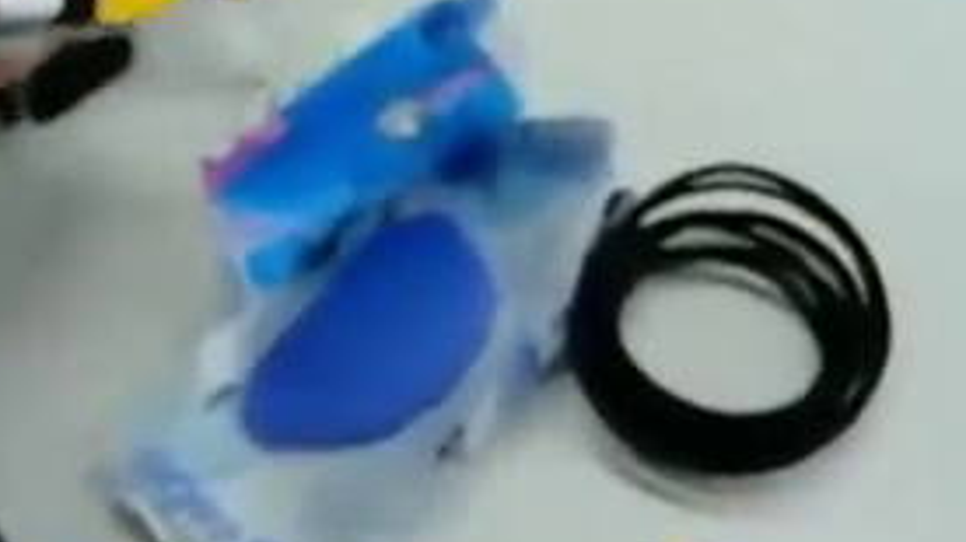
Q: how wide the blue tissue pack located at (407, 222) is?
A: 0.123 m
